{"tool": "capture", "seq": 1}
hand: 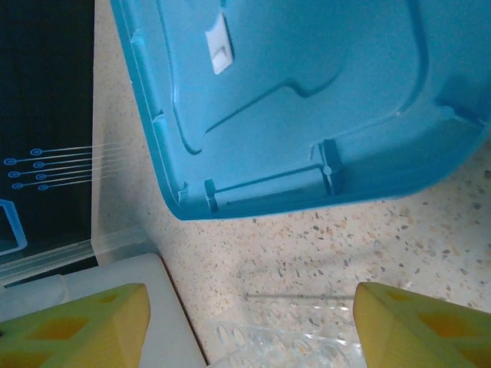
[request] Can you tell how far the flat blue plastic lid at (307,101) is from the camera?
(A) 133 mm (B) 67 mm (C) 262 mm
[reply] (A)
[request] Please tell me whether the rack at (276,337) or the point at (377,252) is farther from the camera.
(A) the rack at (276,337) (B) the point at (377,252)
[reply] (A)
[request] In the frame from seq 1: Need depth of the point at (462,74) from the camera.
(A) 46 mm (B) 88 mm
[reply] (B)
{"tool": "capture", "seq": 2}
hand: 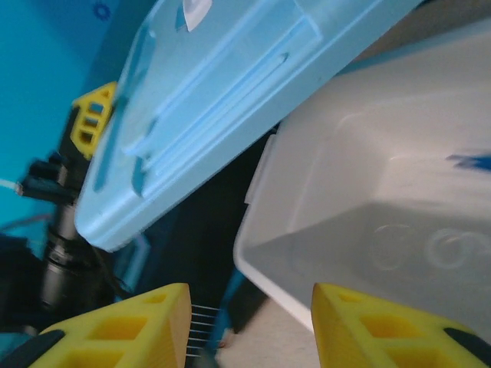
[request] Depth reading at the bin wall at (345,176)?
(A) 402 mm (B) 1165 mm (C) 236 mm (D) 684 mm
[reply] (A)
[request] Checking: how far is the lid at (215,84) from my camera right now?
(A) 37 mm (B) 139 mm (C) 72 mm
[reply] (B)
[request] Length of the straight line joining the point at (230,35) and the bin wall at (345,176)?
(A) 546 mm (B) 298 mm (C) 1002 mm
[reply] (B)
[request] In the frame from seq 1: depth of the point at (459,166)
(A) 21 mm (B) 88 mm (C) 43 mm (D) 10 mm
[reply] (B)
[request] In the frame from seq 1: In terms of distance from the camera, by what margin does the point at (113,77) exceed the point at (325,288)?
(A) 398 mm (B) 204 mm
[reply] (B)
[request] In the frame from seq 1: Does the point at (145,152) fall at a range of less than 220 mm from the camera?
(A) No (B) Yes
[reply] (A)
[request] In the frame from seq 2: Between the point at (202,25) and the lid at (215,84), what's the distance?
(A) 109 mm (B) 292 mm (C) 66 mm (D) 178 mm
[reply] (C)
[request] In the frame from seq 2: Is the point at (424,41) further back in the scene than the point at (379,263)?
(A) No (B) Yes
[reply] (A)
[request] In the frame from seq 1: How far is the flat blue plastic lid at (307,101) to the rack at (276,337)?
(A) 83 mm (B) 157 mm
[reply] (B)
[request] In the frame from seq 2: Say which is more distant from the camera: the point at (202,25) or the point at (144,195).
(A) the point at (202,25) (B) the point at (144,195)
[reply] (A)
